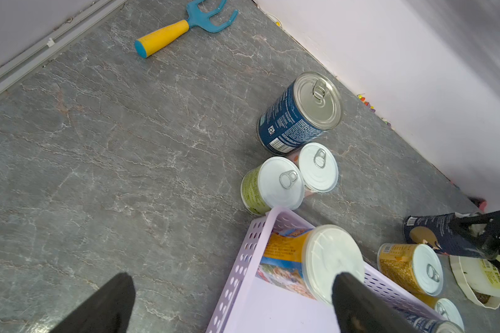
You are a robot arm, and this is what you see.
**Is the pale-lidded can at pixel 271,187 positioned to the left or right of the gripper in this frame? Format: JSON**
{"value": "right"}

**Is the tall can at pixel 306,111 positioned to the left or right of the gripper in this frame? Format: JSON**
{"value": "right"}

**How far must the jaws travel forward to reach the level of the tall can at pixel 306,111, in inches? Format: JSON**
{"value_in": 8.6}

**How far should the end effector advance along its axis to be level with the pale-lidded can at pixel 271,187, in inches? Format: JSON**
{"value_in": 7.1}

